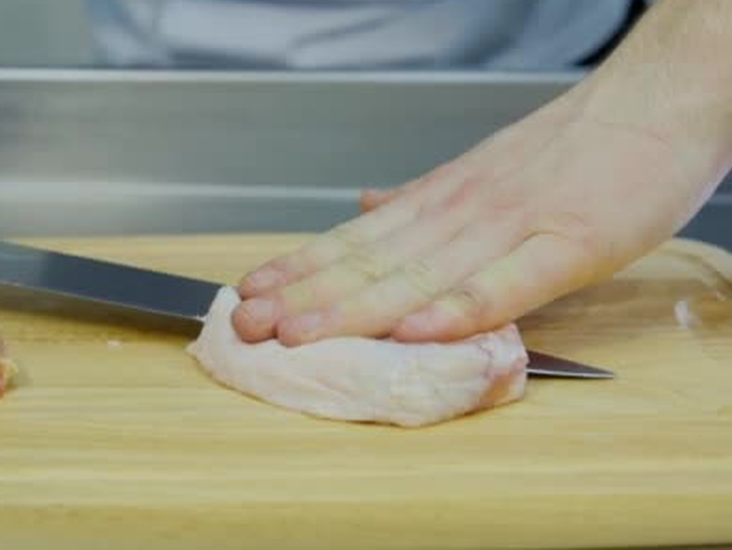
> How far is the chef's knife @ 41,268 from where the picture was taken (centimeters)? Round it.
71 centimeters
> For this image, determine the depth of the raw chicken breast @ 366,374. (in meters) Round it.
0.62 meters
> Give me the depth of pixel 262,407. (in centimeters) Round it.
63 centimeters
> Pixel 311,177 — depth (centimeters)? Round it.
85 centimeters
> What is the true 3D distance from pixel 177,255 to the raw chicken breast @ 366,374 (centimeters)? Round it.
16 centimeters
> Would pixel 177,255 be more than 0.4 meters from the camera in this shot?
Yes
